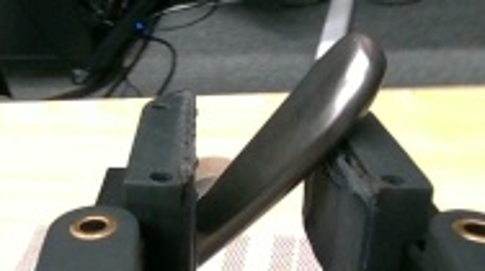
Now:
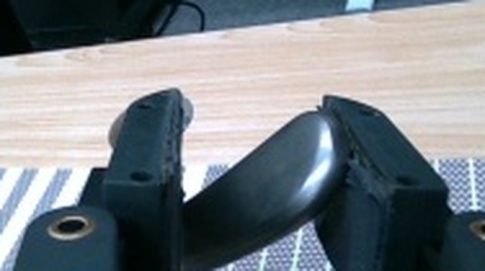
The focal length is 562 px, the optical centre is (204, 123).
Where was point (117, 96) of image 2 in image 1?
hidden
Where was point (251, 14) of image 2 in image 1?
[223, 55]
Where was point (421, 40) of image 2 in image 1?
[462, 123]
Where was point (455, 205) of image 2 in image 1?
out of view
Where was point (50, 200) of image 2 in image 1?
hidden
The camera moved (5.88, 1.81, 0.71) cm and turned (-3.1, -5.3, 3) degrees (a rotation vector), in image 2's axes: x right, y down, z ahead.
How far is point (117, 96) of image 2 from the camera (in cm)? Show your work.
Same point in image 1: hidden, so can't triangulate
Depth by eye ≈ 34.1 cm
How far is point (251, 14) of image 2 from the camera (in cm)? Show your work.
Same point in image 1: (223, 55)
Lens distortion: small
With the camera's turn undone = (223, 55) rotated by (3.1, 5.3, -3) degrees = (271, 21)
Shift in x = 271 - 251 = 20 px
Pixels from centre = 271 - 204 = 67 px
Depth = (focal length × move right - pixels from centre × move ahead) / shift = (562 × 5.88 - 67 × 0.71) / 20 = (3304.56 - 47.57) / 20 = 3256.99 / 20 = 162.8 cm
